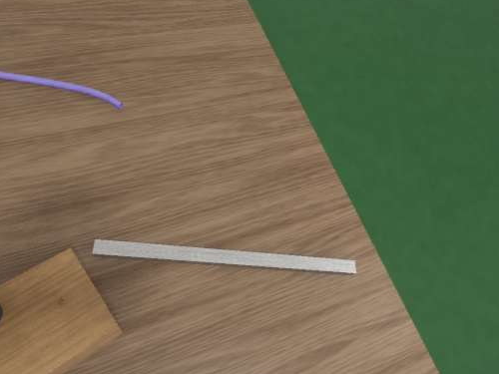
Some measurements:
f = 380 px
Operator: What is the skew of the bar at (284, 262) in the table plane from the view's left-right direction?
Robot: 1°
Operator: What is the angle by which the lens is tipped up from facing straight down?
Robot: 30°
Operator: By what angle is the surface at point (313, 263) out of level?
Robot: 0°
